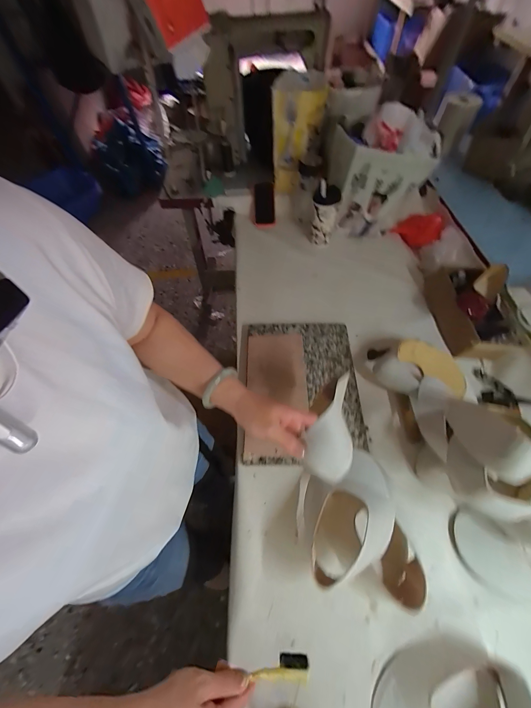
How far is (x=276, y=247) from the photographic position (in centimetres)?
101.1

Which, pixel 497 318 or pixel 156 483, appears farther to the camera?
pixel 497 318

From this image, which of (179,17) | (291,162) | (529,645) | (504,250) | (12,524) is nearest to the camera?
(12,524)

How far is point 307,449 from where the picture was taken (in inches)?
14.75

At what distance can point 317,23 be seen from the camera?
0.848m

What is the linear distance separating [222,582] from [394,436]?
93.1 centimetres

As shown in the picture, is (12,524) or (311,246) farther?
(311,246)

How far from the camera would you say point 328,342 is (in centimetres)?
77.2

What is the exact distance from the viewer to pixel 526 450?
386 mm

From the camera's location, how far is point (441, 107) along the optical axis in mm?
1144

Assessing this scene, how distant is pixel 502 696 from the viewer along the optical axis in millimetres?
408

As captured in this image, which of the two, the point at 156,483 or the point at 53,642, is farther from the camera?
the point at 53,642

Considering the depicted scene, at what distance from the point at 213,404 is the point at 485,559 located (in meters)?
0.593

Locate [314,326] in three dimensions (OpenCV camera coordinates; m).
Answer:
(0.143, -0.080, 0.797)

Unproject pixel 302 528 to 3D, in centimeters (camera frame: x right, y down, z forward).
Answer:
(7.3, 34.6, 54.5)

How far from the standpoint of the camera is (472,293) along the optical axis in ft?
2.320

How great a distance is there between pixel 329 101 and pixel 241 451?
1123 millimetres

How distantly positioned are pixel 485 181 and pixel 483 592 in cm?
136.1

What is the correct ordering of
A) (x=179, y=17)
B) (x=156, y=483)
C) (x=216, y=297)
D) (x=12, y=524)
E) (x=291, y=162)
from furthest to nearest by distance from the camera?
1. (x=216, y=297)
2. (x=291, y=162)
3. (x=179, y=17)
4. (x=156, y=483)
5. (x=12, y=524)

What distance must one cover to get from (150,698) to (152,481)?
0.808 ft

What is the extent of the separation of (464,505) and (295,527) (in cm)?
34.4

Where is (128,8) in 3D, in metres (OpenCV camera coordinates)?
(-0.353, -0.889, 0.710)

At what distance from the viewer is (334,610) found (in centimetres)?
50.3
